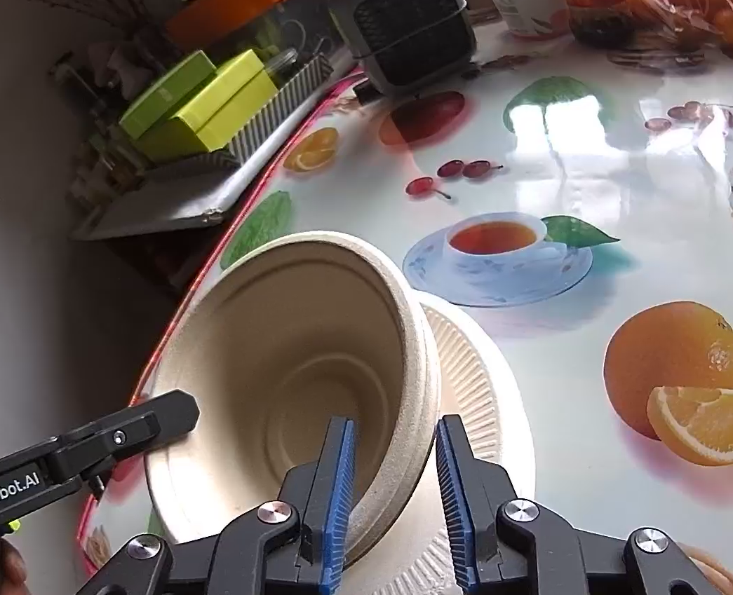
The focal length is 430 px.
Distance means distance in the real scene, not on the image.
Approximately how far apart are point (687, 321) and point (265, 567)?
185mm

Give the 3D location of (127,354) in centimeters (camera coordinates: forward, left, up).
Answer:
(107.6, 67.5, -15.2)

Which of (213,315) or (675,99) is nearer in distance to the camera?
(213,315)

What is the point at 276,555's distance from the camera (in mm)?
69

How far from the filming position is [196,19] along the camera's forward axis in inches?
22.51

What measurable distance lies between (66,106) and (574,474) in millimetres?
1248

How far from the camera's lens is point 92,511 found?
0.283m

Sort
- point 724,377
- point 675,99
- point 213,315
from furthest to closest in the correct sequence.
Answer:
point 675,99 → point 213,315 → point 724,377

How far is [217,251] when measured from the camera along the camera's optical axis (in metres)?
0.403

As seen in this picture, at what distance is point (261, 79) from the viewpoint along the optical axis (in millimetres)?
550

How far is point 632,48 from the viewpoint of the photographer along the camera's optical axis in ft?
0.941

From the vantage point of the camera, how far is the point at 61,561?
783mm

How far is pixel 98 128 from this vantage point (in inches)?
32.02

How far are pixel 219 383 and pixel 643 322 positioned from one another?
19.4cm

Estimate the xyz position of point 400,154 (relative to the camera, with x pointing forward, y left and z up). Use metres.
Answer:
(0.338, -0.026, 0.117)

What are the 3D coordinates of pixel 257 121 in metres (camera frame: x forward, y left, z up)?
(0.519, 0.144, 0.230)

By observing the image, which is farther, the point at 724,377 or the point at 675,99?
the point at 675,99

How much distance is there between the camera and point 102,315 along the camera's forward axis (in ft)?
3.309

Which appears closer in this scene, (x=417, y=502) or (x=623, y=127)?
(x=417, y=502)

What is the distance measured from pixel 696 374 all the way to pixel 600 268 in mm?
72

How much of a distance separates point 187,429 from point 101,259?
3.454 ft

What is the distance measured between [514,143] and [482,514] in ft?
0.868

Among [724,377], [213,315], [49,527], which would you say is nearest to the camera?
[724,377]
